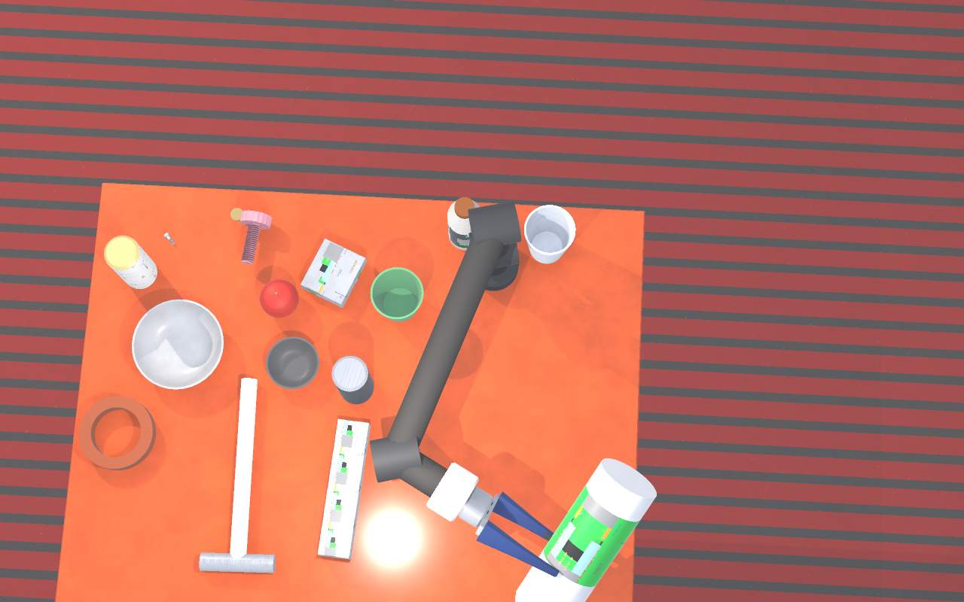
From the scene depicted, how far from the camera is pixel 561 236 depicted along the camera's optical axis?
2.343 meters

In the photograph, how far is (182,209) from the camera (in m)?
2.368

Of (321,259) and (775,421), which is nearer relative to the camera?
(321,259)

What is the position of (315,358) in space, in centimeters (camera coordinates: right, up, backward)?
(-25.7, -8.9, -229.9)

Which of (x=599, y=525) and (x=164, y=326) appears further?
(x=164, y=326)

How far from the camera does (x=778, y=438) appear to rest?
3.022 meters

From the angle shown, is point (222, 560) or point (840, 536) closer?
point (222, 560)

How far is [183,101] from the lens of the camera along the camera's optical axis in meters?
3.173

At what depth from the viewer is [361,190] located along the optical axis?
3.131 metres

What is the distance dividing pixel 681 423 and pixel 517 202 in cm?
57.0

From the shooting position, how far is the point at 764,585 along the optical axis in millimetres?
2958

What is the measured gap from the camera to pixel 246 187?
3.132m

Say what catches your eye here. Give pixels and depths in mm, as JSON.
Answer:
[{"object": "box", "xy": [344, 489], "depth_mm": 2237}]

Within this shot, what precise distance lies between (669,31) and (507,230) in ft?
4.161

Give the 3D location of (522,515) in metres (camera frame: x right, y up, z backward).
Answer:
(0.057, -0.305, -2.128)

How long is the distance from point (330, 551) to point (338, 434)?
0.174 metres

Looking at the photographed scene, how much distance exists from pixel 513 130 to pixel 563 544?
1.318 meters

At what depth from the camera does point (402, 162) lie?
123.81 inches
